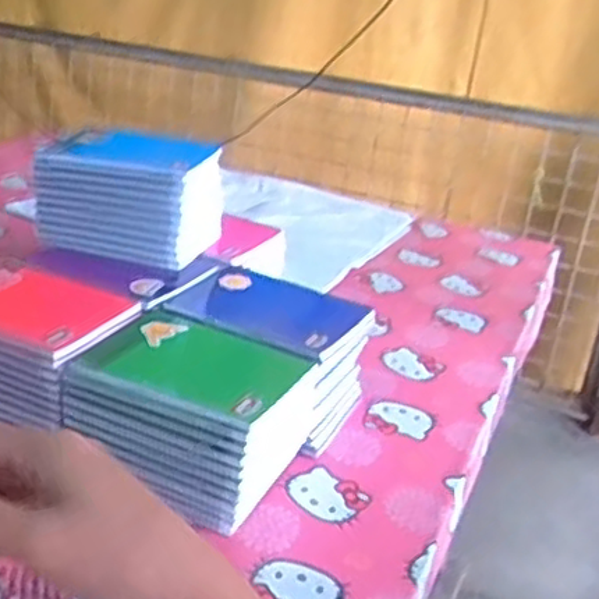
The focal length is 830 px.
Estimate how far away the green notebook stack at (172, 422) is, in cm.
84.4
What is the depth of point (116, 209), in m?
1.00
